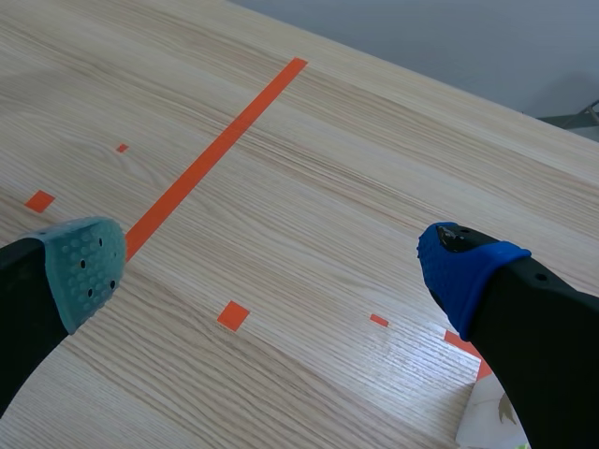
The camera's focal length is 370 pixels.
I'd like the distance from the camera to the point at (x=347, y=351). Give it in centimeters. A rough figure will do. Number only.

30

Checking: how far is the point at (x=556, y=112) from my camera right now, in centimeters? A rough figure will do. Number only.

145

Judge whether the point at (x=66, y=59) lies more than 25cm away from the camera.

Yes.

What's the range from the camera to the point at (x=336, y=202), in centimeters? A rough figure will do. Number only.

37

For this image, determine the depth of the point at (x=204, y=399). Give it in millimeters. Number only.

270

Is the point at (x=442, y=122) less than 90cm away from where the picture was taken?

Yes.

